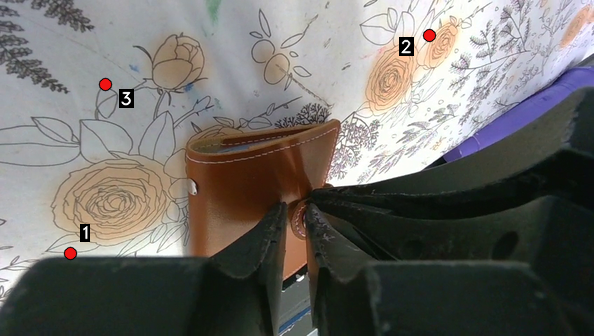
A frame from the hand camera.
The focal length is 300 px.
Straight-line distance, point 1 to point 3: 7 cm.
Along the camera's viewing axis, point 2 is 17 cm out.
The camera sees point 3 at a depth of 9 cm.
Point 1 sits 11 cm from the camera.
